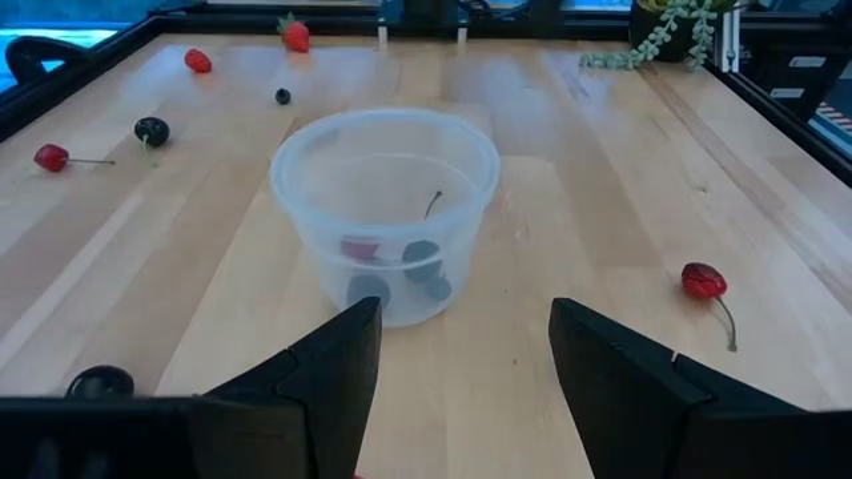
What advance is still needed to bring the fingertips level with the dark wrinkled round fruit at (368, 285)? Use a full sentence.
Along the tool axis, the dark wrinkled round fruit at (368, 285) sits beyond the tool tip by 8.2 centimeters.
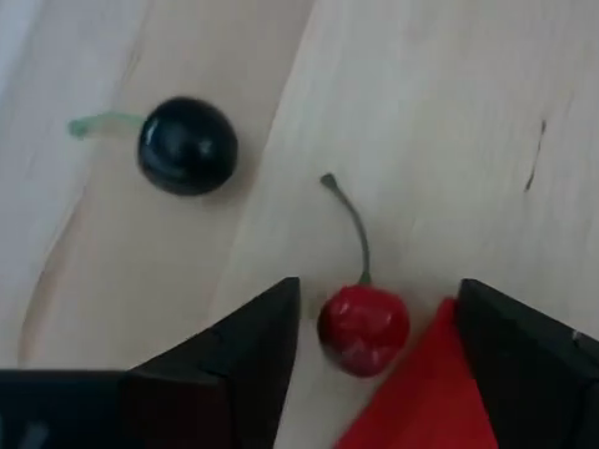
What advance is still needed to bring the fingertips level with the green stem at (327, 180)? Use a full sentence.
Along the tool axis, the green stem at (327, 180) sits beyond the tool tip by 1.0 centimeters.
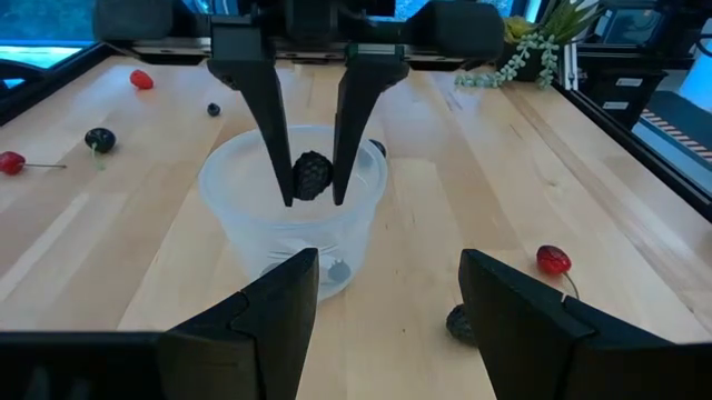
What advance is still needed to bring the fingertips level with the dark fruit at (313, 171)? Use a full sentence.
Along the tool axis, the dark fruit at (313, 171) sits beyond the tool tip by 8.6 centimeters.
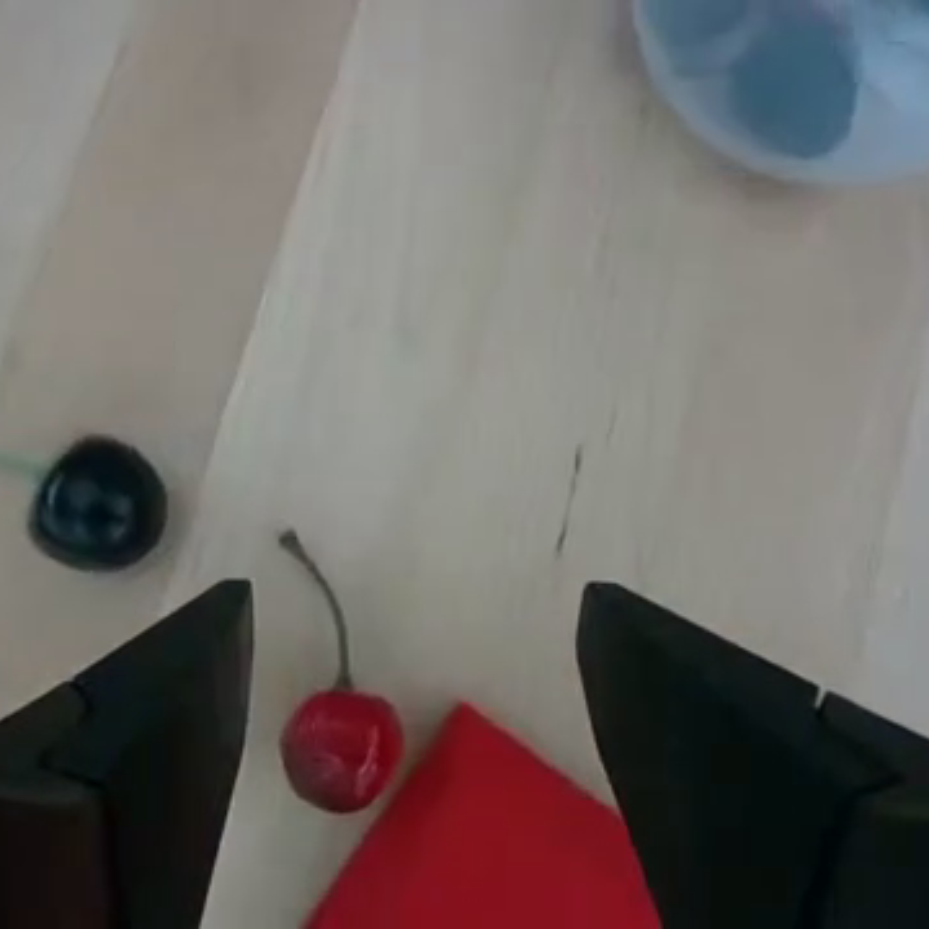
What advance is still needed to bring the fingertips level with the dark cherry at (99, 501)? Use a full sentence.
Along the tool axis, the dark cherry at (99, 501) sits beyond the tool tip by 4.0 centimeters.
